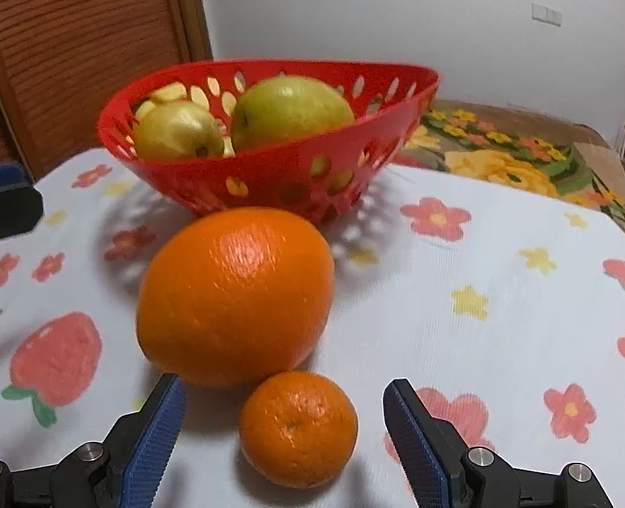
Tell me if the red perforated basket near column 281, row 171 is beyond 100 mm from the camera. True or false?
True.
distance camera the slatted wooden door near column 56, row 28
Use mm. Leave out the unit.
621
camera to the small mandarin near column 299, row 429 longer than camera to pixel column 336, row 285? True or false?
False.
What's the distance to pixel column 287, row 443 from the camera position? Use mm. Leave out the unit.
115
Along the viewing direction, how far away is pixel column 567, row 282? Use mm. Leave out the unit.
209
